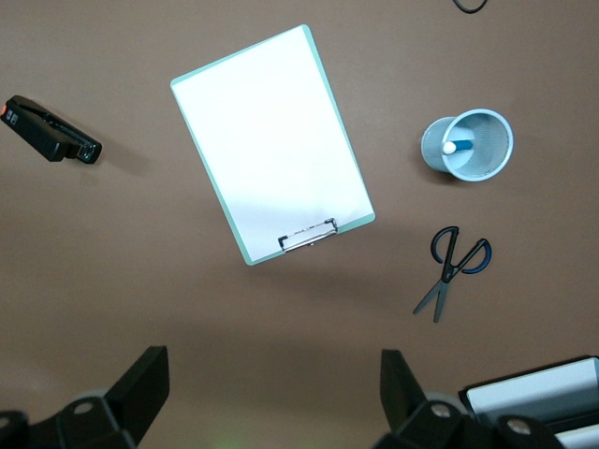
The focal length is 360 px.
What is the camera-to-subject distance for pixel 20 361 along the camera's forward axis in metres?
0.64

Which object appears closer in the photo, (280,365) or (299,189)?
(299,189)

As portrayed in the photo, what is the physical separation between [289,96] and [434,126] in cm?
21.8

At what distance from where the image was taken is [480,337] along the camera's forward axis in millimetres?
608

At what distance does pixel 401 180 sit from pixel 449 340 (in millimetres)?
288

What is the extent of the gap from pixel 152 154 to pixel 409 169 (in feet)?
1.31

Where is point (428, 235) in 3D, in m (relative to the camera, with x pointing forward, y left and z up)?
(0.576, -0.201, -0.014)

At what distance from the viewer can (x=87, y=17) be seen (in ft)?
1.73

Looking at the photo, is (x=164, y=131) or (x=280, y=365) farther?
(x=280, y=365)

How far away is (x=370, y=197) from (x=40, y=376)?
0.66m

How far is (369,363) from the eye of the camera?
0.62 metres

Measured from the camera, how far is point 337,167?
0.56 metres

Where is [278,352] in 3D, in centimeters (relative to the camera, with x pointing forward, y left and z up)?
(62.5, 4.0, -21.8)

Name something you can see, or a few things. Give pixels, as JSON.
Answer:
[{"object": "light-blue mesh cup", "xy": [486, 158]}, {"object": "blue marker", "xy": [458, 146]}]

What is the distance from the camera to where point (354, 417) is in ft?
2.12

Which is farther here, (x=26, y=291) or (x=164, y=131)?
(x=26, y=291)

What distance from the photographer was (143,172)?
22.46 inches

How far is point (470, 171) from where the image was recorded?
503mm
